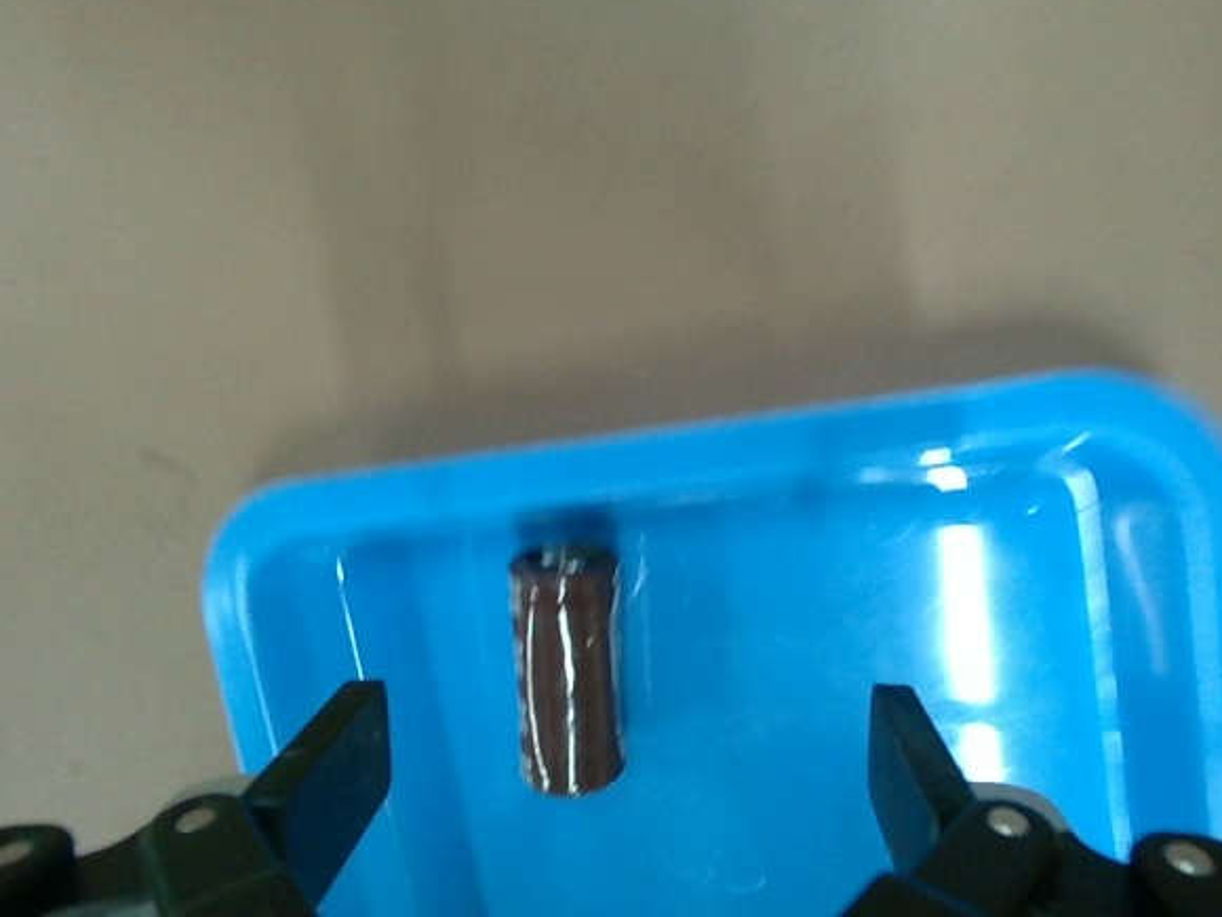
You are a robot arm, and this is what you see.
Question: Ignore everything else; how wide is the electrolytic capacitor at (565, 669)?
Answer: About 2.4 centimetres across.

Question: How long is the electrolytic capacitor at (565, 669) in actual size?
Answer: Approximately 6.4 centimetres.

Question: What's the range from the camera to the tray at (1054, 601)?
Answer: Roughly 20.9 centimetres.

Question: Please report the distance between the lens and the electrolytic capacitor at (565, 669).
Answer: Estimated at 20.8 centimetres.

